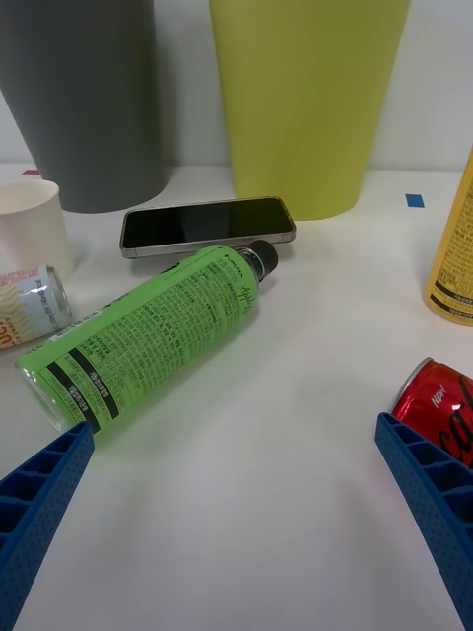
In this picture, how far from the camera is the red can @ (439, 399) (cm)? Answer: roughly 19.1 centimetres
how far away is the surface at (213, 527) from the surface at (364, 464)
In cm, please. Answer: roughly 9.1 centimetres
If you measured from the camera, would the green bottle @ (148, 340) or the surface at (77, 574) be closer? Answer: the surface at (77, 574)
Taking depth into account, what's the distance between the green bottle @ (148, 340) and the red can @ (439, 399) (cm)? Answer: roughly 16.0 centimetres
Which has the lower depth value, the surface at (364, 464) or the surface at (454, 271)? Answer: the surface at (364, 464)
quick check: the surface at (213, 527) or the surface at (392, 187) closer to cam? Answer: the surface at (213, 527)
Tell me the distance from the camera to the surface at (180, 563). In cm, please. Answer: roughly 18.5 centimetres
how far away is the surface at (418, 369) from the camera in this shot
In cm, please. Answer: roughly 20.6 centimetres
